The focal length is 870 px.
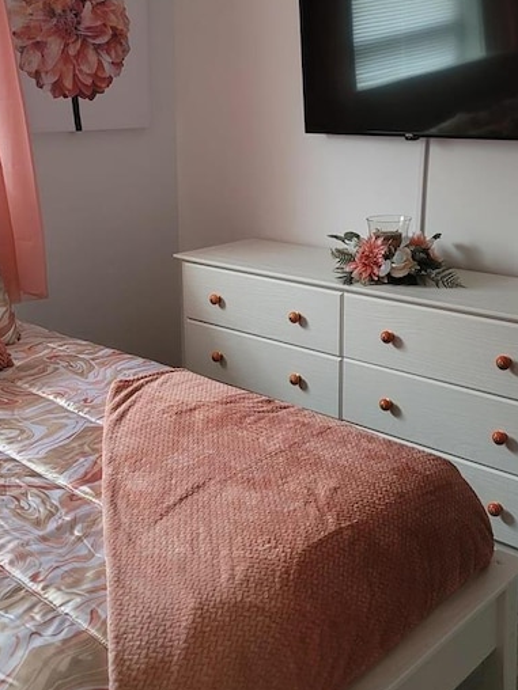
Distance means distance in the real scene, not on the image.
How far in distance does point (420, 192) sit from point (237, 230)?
0.95 m

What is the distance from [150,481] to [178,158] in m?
2.35

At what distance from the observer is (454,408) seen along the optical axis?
8.74ft

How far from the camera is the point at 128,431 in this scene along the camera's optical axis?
2.05 meters

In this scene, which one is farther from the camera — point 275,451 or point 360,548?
point 275,451

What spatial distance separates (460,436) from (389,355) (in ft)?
1.09

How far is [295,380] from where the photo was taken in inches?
121

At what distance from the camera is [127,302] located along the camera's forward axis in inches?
149

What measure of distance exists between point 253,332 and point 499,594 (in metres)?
1.48

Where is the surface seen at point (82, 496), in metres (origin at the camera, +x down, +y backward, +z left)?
(0.31, -1.83, 0.37)

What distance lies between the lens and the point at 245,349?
3228 mm

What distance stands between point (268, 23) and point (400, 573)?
8.02ft

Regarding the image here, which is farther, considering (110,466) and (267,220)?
(267,220)

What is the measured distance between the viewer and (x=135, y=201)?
3740mm

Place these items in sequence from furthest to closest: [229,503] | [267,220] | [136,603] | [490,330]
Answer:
1. [267,220]
2. [490,330]
3. [229,503]
4. [136,603]

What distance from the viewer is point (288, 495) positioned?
1747 millimetres

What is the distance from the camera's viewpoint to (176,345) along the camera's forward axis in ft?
13.3

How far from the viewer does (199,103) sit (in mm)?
3741

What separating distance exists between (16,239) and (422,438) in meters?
1.57

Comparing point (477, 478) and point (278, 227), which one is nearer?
point (477, 478)

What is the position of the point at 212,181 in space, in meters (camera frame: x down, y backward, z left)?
(-0.72, -3.79, 0.20)

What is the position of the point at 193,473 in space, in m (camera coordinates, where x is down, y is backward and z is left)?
(0.26, -1.83, 0.14)

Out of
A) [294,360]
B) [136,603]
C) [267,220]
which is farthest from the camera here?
[267,220]
